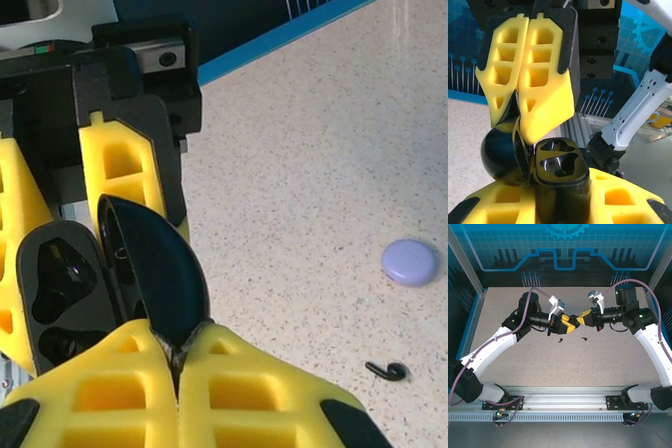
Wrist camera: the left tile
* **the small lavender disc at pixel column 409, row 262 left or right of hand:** right
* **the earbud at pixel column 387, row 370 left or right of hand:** right
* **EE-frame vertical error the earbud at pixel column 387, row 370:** down: 0.245 meters
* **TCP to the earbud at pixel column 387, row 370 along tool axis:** 0.209 meters
